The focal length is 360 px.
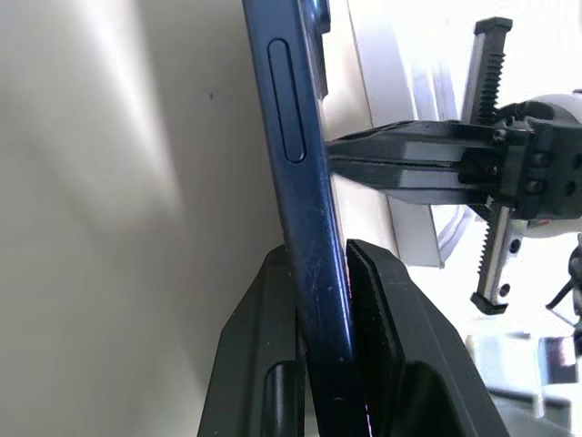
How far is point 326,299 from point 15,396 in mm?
63

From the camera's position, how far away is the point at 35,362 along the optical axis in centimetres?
7.1

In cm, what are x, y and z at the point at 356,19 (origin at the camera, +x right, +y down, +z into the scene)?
(3.5, -10.8, 19.0)

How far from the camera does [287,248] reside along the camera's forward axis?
6.5cm

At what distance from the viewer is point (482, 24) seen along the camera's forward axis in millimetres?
146

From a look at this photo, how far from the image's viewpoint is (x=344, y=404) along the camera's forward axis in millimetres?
66

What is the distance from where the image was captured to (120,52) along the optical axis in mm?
89

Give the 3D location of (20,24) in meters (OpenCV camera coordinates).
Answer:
(-0.056, -0.041, 0.073)

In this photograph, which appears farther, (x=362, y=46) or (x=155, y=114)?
(x=362, y=46)

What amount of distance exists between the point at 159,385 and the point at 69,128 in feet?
0.21

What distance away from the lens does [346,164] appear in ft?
0.40

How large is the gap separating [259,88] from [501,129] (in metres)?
0.11

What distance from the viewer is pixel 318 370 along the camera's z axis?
0.07 m

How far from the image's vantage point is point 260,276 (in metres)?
0.08

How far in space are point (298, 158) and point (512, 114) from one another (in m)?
0.13

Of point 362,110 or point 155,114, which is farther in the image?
point 362,110

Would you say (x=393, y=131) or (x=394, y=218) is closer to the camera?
(x=393, y=131)

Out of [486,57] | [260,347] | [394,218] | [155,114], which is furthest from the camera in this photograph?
[394,218]

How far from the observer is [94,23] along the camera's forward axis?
0.08 metres

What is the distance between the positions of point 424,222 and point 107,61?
179 millimetres

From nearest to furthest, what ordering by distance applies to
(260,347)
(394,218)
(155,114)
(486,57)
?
(260,347)
(155,114)
(486,57)
(394,218)

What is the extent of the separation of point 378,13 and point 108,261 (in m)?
0.18

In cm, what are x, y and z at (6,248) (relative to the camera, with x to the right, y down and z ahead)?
(-5.5, 0.5, 6.8)
